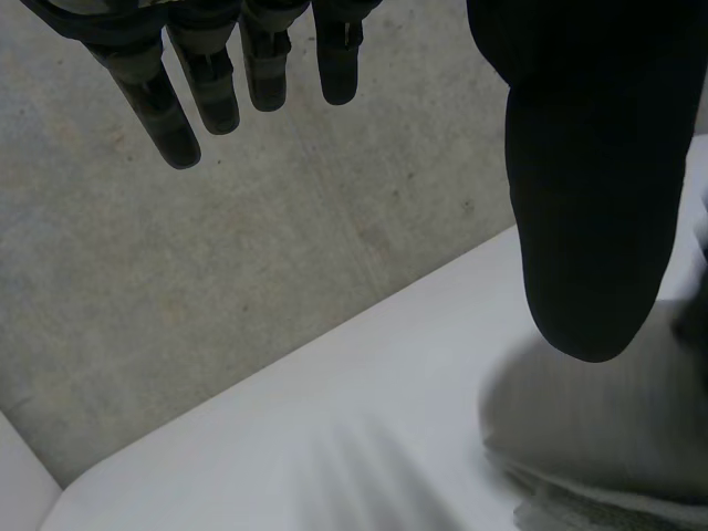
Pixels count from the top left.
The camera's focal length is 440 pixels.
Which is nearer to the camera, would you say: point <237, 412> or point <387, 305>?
Point <237, 412>.
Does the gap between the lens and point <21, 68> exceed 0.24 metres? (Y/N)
Y.
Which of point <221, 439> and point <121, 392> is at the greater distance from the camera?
Point <121, 392>.
